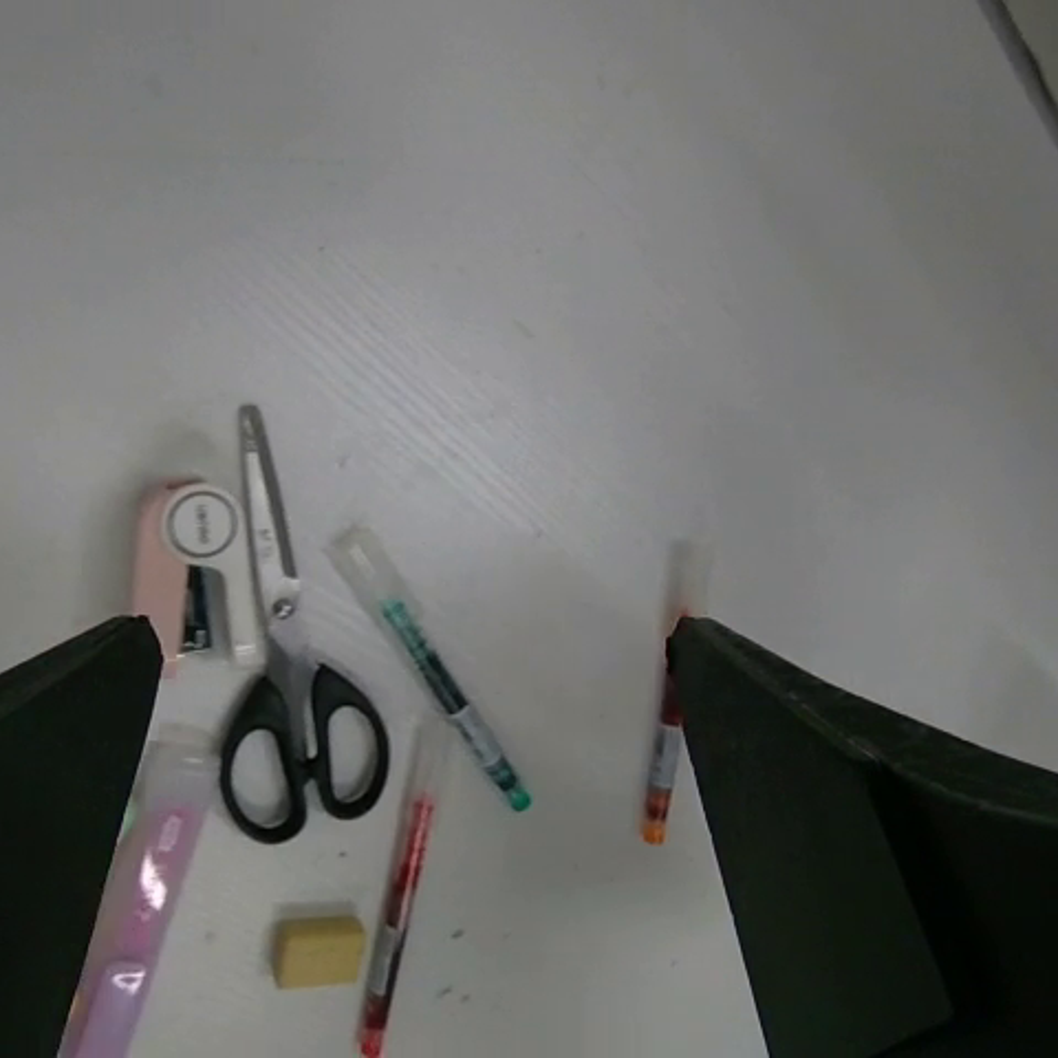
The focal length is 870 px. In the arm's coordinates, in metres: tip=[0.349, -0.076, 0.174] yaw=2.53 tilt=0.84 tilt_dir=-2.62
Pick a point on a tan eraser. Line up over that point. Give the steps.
Tan eraser: pixel (316, 948)
Where the gripper would land: (244, 534)
Gap right in the picture ≈ 0.024 m
Gap up in the picture ≈ -0.164 m
Picture right, in the arm's axes = (cos(yaw), sin(yaw)) = (cos(2.53), sin(2.53)) = (-0.819, 0.574)
Picture up, in the arm's axes = (-sin(yaw), cos(yaw)) = (-0.574, -0.819)
Move = gap right · picture right + gap up · picture up = 0.024 · (-0.819, 0.574) + (-0.164) · (-0.574, -0.819) = (0.074, 0.148) m
Goal = tip + move = (0.349, -0.076) + (0.074, 0.148) = (0.423, 0.072) m
Distance to move = √(0.074² + 0.148²) = 0.165 m
Already lined up (within 0.02 m)? 0.165 ≥ 0.02, so no
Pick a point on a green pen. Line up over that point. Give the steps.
Green pen: pixel (360, 556)
Where the gripper would land: (244, 534)
Gap right in the picture ≈ 0.048 m
Gap up in the picture ≈ -0.014 m
Picture right, in the arm's axes = (cos(yaw), sin(yaw)) = (cos(2.53), sin(2.53)) = (-0.819, 0.574)
Picture up, in the arm's axes = (-sin(yaw), cos(yaw)) = (-0.574, -0.819)
Move = gap right · picture right + gap up · picture up = 0.048 · (-0.819, 0.574) + (-0.014) · (-0.574, -0.819) = (-0.031, 0.039) m
Goal = tip + move = (0.349, -0.076) + (-0.031, 0.039) = (0.318, -0.037) m
Distance to move = √((-0.031)² + 0.039²) = 0.050 m
Already lined up (within 0.02 m)? 0.050 ≥ 0.02, so no
